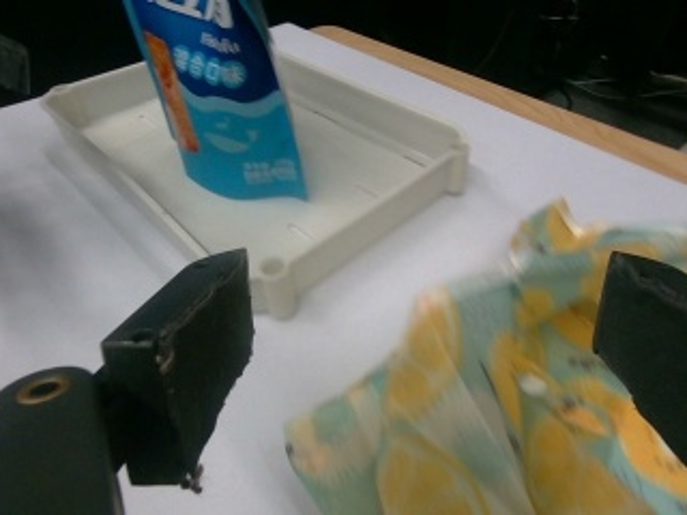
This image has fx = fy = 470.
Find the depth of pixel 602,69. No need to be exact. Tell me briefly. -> Roughly 176 cm.
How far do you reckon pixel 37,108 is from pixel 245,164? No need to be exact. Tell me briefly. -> roughly 29 cm
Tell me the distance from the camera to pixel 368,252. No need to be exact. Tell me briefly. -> Approximately 31 cm.
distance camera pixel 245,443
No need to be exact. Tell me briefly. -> Roughly 22 cm from the viewpoint.
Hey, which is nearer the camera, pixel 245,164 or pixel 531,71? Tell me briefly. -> pixel 245,164
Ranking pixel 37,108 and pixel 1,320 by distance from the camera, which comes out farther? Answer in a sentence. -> I think pixel 37,108.
